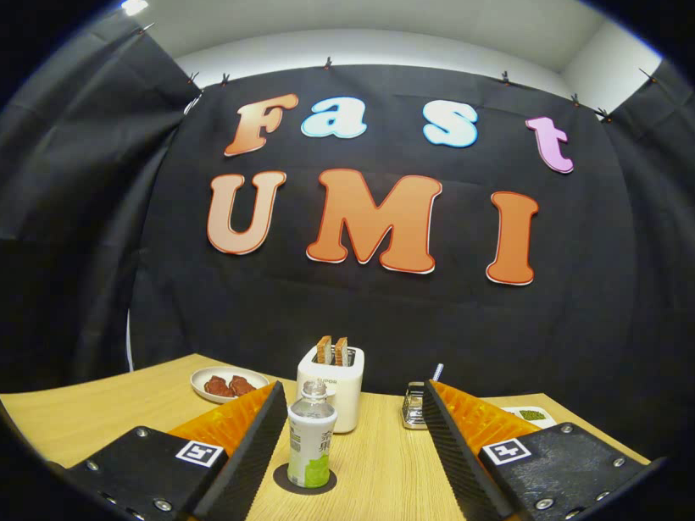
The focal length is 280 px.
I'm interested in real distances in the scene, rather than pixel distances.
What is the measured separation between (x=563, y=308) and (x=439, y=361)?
426 mm

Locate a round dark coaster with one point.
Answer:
(283,479)

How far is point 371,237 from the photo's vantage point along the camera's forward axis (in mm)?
752

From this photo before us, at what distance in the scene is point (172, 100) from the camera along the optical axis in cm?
99.8

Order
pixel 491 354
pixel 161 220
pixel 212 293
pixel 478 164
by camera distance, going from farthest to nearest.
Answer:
pixel 161 220, pixel 212 293, pixel 478 164, pixel 491 354

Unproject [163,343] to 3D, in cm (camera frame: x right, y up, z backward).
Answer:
(-72.2, -35.9, -86.3)

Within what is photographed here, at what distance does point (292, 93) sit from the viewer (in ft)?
3.238

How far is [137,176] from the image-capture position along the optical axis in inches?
36.10

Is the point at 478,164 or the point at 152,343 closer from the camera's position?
the point at 478,164

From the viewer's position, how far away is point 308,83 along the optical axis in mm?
991

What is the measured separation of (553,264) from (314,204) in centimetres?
74.6

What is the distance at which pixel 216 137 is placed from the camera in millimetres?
1001

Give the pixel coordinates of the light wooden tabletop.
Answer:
[382,499]

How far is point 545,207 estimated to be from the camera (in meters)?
0.691

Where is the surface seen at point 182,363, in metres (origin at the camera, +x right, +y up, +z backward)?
(-0.519, -0.362, -0.700)

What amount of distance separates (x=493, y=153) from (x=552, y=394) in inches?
35.98

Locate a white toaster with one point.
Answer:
(331,384)

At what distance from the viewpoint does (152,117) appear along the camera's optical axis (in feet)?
3.009

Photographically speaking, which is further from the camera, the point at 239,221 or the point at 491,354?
the point at 239,221

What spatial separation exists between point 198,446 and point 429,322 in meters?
0.698
